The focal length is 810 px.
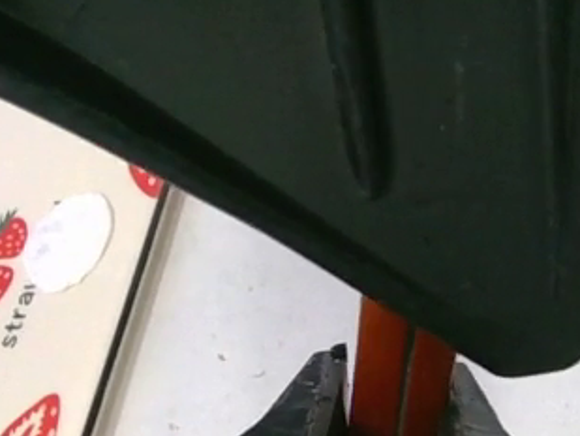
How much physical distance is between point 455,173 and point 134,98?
3.2 centimetres

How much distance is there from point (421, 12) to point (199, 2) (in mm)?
20

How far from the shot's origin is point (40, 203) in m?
0.604

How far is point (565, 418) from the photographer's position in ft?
1.150

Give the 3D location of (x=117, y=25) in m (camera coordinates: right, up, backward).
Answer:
(-0.015, 0.017, -0.078)

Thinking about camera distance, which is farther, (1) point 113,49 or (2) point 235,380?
(2) point 235,380

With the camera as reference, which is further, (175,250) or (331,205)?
(175,250)

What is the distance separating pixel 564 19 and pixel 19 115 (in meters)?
0.641

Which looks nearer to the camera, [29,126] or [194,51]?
[194,51]

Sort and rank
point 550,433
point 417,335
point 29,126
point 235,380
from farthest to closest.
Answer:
point 29,126, point 235,380, point 550,433, point 417,335

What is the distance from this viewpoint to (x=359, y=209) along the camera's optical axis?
8.6cm

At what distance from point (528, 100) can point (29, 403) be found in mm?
488

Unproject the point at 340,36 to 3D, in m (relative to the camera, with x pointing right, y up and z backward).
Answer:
(0.005, 0.016, -0.075)

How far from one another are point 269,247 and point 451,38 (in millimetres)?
414

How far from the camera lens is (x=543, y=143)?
81mm

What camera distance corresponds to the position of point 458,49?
0.076 metres

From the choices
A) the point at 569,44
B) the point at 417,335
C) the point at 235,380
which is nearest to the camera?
the point at 569,44

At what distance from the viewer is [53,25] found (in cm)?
7.8

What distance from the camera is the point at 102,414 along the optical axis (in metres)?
0.486

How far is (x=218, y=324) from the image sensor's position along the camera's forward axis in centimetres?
47.8

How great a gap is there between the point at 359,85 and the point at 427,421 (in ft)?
0.174

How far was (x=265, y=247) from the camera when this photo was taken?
48.9 cm

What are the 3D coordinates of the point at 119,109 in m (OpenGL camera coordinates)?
(-0.015, 0.010, -0.079)
